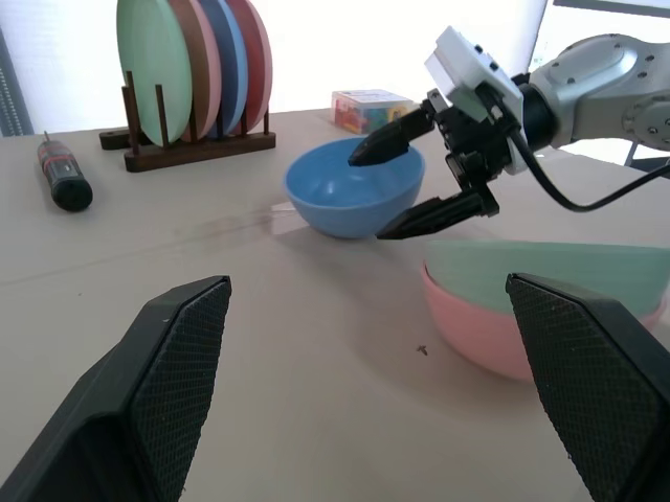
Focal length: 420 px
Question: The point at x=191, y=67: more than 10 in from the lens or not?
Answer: Yes

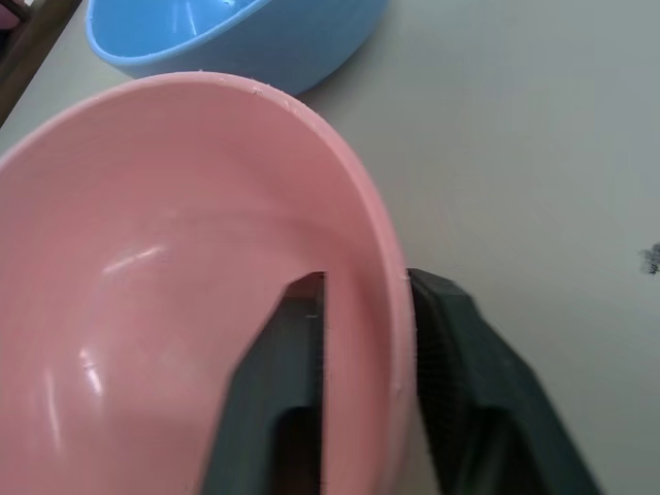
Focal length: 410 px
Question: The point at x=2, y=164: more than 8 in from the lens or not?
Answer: No

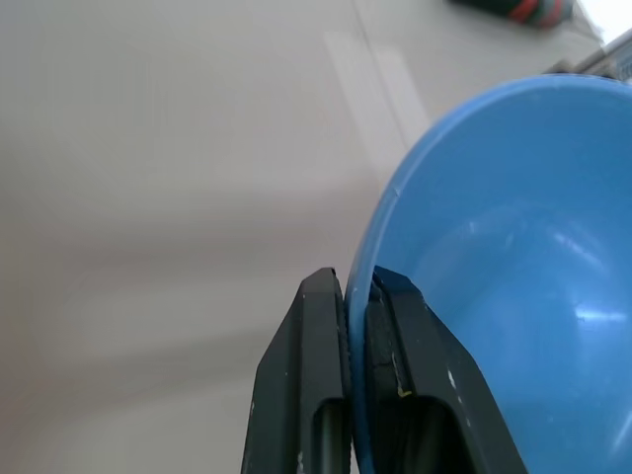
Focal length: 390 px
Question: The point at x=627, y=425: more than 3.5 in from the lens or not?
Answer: Yes

